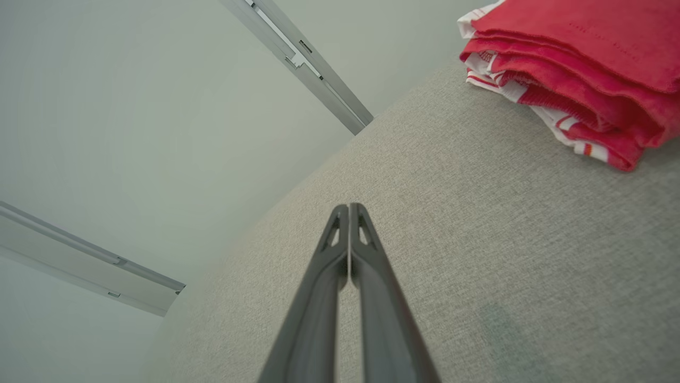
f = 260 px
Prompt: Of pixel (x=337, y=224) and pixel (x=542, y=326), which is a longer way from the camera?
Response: Looking at pixel (x=337, y=224) and pixel (x=542, y=326), the one further back is pixel (x=542, y=326).

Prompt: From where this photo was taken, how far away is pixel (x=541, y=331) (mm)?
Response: Measured from the camera, pixel (x=541, y=331) is 126 mm away.

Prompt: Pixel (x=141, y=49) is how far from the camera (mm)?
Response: The z-distance from the camera to pixel (x=141, y=49) is 574 mm.

